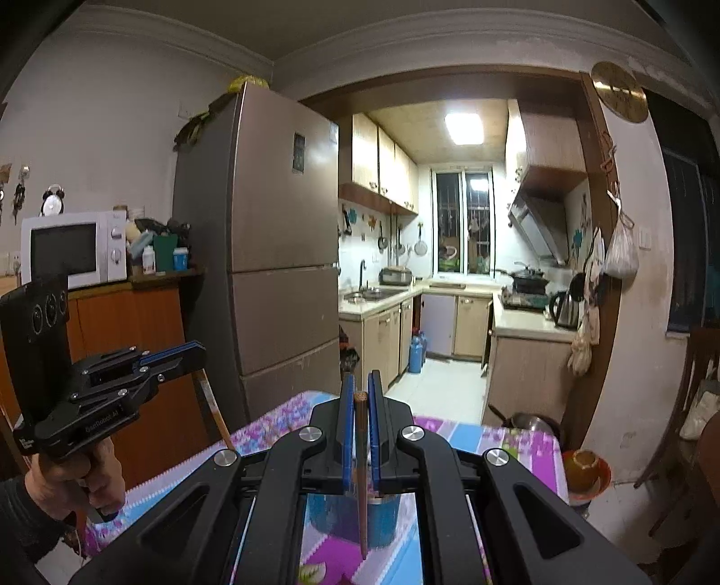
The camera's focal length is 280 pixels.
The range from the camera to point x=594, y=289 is 35.9 inches.
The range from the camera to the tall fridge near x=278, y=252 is 37.2 inches.
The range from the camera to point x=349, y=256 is 101.8 inches.
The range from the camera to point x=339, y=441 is 3.1 inches.
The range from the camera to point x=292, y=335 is 41.1 inches.
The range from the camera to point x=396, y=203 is 101.4 inches.
